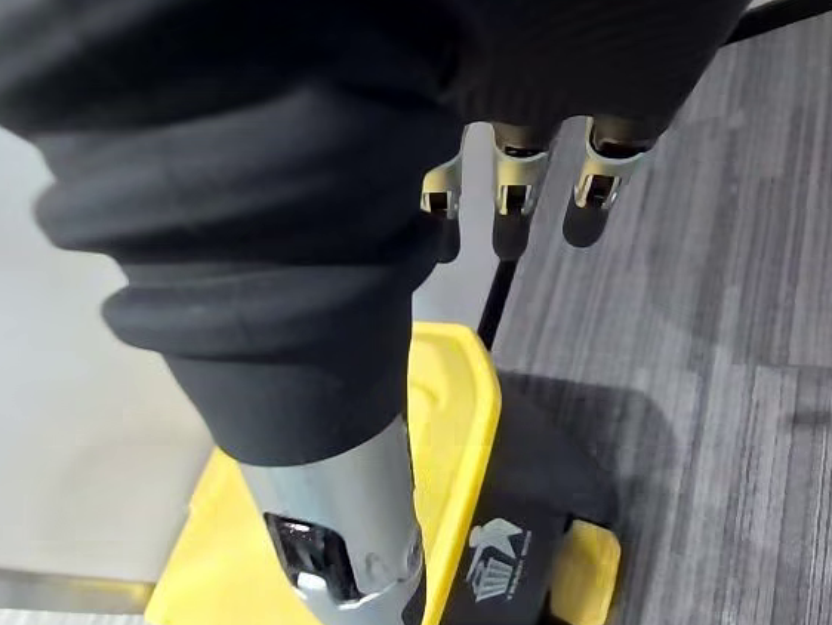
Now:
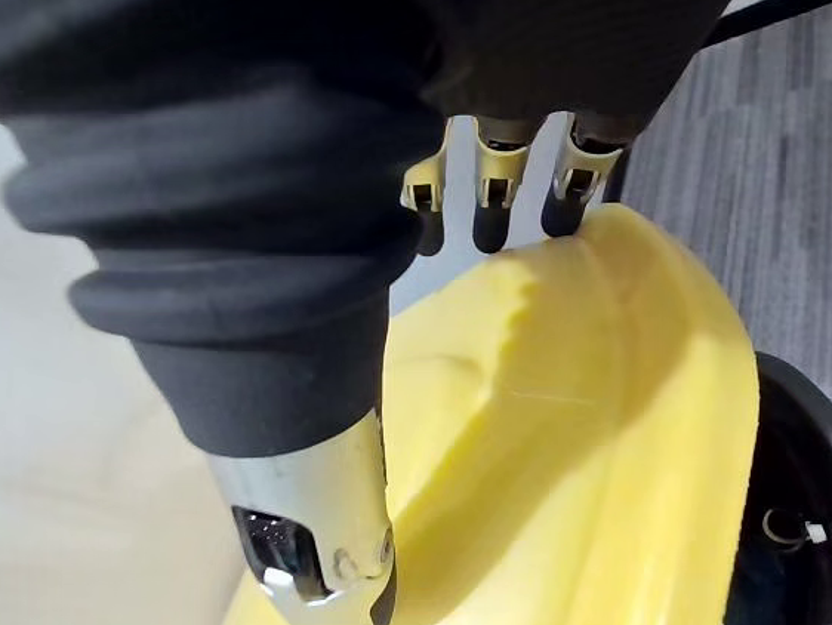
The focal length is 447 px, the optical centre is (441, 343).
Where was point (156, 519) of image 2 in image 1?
[123, 454]
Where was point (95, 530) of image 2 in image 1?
[84, 458]
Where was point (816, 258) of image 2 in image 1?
[649, 291]
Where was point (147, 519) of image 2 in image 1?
[117, 453]
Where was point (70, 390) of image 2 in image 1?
[72, 371]
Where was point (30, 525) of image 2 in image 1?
[45, 450]
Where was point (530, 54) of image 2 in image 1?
on the gripper
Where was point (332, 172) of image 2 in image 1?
on the gripper
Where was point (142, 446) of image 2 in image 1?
[116, 408]
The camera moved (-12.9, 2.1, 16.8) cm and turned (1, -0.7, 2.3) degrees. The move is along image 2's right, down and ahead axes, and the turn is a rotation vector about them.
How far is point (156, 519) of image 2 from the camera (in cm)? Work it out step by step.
Match in image 1: (123, 454)
Lens distortion: small
Without the rotation = (123, 454) rotated by (-1, 0.7, -2.3) degrees = (135, 474)
Disparity in y = 474 − 519 = -45 px
Pixels from centre = 474 − 343 = 131 px
Depth = (focal length × move down − pixels from centre × move ahead) ÷ disparity = (447 × 2.1 − 131 × 16.8) ÷ (-45) = (938.7 − 2200.8) ÷ (-45) = -1262.1 ÷ (-45) = 28.0 cm
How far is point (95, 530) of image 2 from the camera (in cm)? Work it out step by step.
Match in image 1: (84, 458)
Lens distortion: small
Without the rotation = (84, 458) rotated by (-1, 0.7, -2.3) degrees = (96, 479)
Disparity in y = 479 − 530 = -51 px
Pixels from centre = 479 − 343 = 136 px
Depth = (focal length × move down − pixels from centre × move ahead) ÷ disparity = (447 × 2.1 − 136 × 16.8) ÷ (-51) = (938.7 − 2284.8) ÷ (-51) = -1346.1 ÷ (-51) = 26.4 cm
